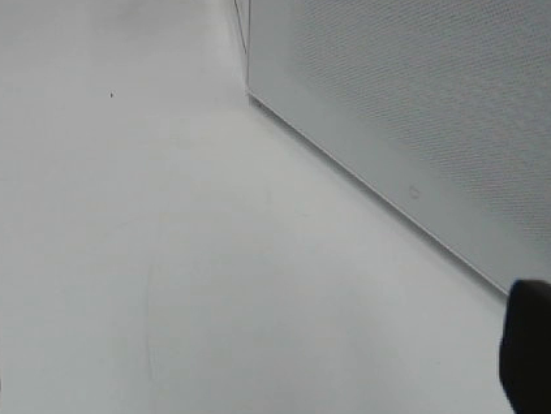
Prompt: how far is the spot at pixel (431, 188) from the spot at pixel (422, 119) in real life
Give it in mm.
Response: 47

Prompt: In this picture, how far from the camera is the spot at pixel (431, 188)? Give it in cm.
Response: 41

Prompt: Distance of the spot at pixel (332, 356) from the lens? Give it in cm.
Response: 39

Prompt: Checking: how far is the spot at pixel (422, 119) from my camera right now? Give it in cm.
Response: 39

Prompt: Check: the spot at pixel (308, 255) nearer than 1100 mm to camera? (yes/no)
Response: Yes.

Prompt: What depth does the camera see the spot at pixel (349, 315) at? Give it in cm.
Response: 41

